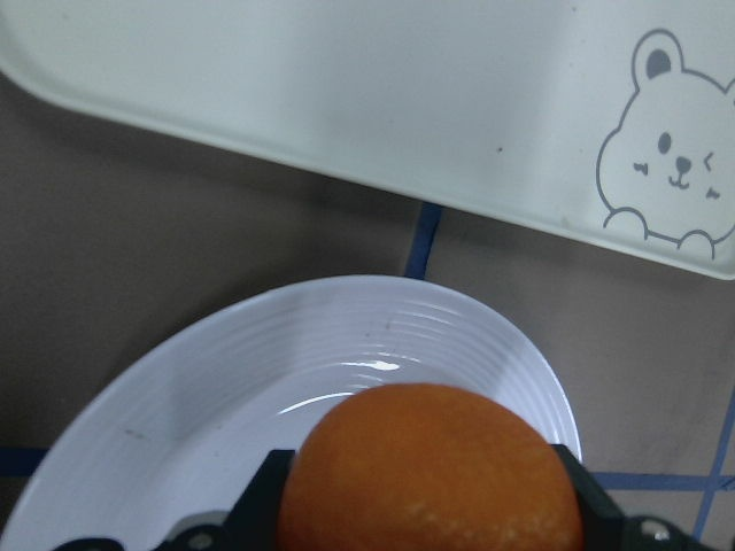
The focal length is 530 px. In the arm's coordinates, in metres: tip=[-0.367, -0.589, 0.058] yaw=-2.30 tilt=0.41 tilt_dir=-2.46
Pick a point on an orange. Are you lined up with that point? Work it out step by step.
Orange: at (430, 471)
Spot straight below the gripper: (349, 404)
Error right in the picture ≈ -0.008 m, after correcting for the viewing angle (in raw pixels, the point is right of the landing spot)
Error up in the picture ≈ 0.014 m, after correcting for the viewing angle (in raw pixels, the point is below the landing spot)
Picture right, in the arm's axes = (cos(yaw), sin(yaw)) = (cos(-2.30), sin(-2.30)) = (-0.666, -0.746)
Picture up, in the arm's axes = (-sin(yaw), cos(yaw)) = (0.746, -0.666)
Move = error right × picture right + error up × picture up = -0.008 × (-0.666, -0.746) + 0.014 × (0.746, -0.666) = (0.016, -0.003) m
Goal = tip + move = (-0.367, -0.589) + (0.016, -0.003) = (-0.351, -0.592) m
Length of the move = √(0.016² + (-0.003)²) = 0.016 m
Lined up (within 0.02 m)? 0.016 < 0.02, so yes
